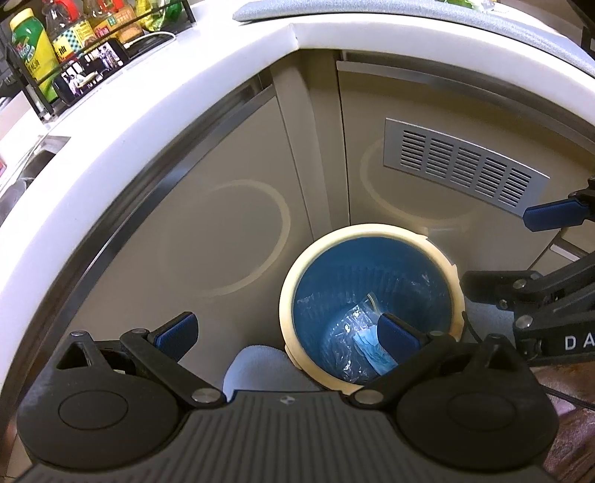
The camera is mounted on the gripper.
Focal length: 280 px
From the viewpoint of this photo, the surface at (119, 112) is 17.1 cm away.
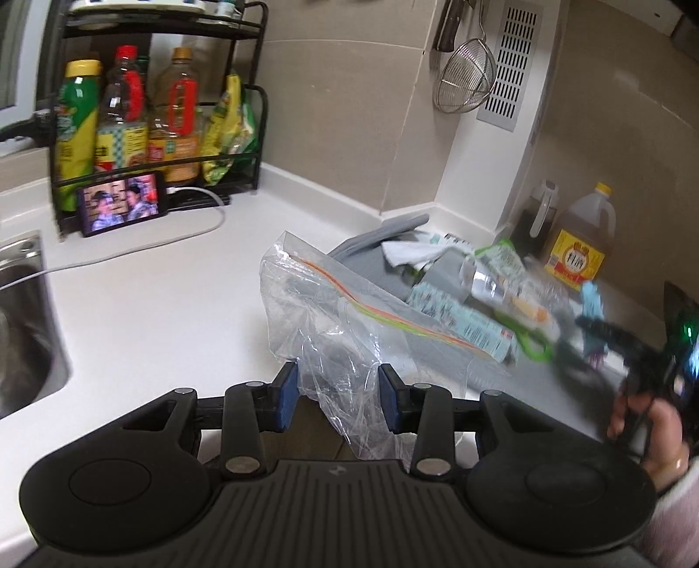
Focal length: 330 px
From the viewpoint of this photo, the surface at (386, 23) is 40.4 cm away.
